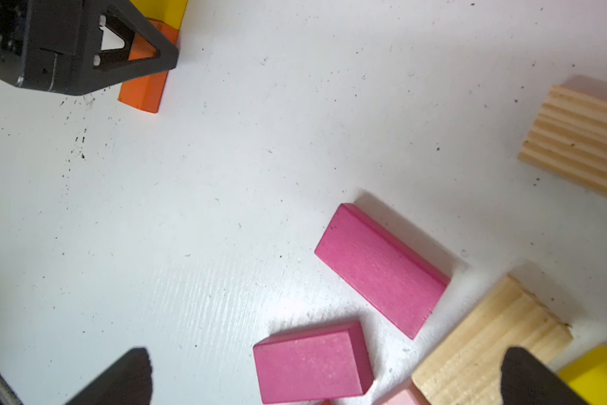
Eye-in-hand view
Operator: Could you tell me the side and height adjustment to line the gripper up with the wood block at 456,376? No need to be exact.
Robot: right by 6 cm / down by 5 cm
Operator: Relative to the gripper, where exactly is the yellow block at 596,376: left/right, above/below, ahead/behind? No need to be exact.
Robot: right by 10 cm / down by 3 cm / forward by 2 cm
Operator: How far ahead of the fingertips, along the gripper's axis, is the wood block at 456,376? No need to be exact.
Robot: 3 cm
